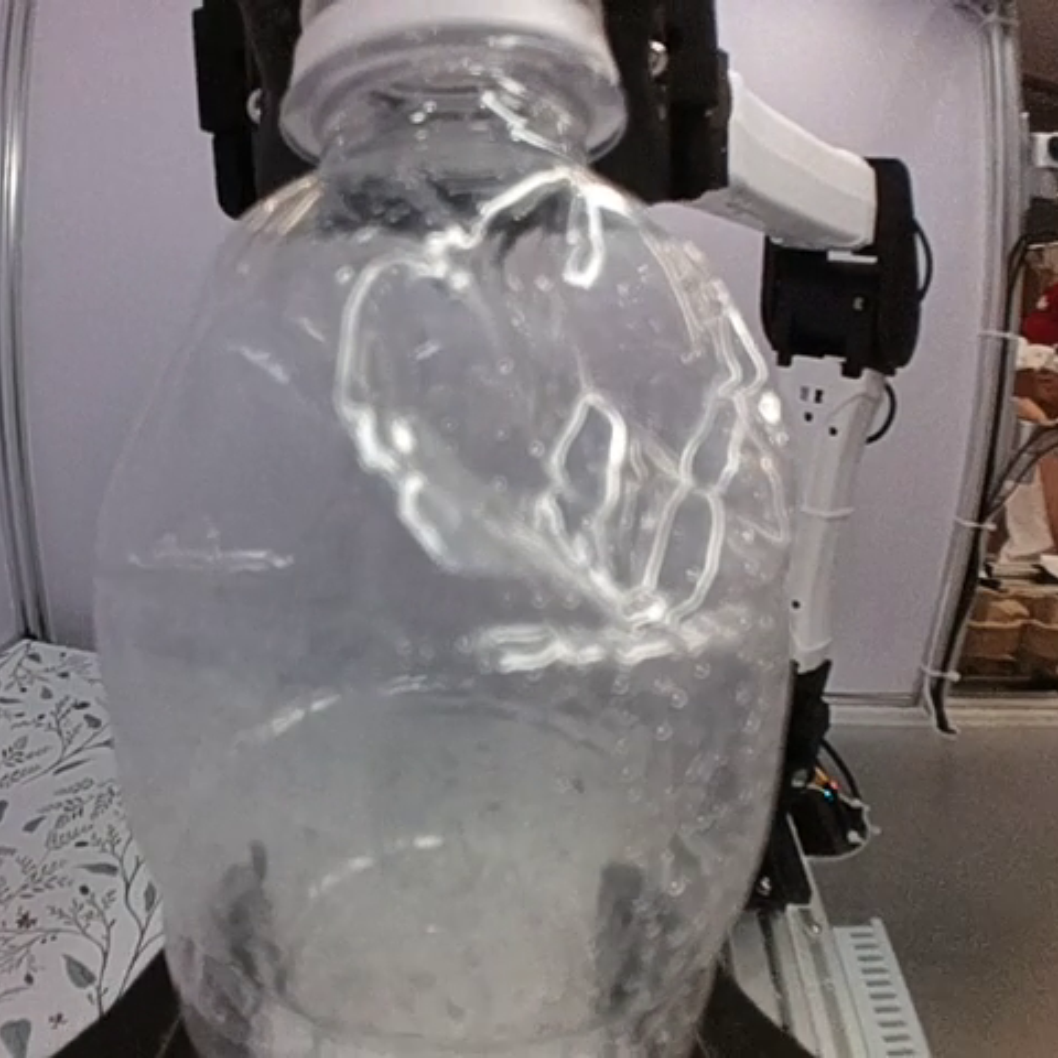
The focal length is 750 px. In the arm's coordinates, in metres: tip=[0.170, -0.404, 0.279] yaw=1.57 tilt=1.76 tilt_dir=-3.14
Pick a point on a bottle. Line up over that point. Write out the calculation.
Bottle: at (437, 552)
Where the gripper would land: below the image
Gap right in the image ≈ -0.002 m
Gap up in the image ≈ -0.025 m, after correcting for the viewing angle (in raw pixels, the point is above the landing spot)
Image right, in the arm's axes = (cos(yaw), sin(yaw)) = (cos(1.57), sin(1.57)) = (0.001, 1.000)
Image up, in the arm's axes = (-sin(yaw), cos(yaw)) = (-1.000, 0.001)
Move = gap right × image right + gap up × image up = -0.002 × (0.001, 1.000) + (-0.025) × (-1.000, 0.001) = (0.025, -0.002) m
Target = tip + move = (0.170, -0.404) + (0.025, -0.002) = (0.195, -0.406) m
Distance to move = √(0.025² + (-0.002)²) = 0.025 m
Already lined up (within 0.02 m)? 0.025 ≥ 0.02, so no
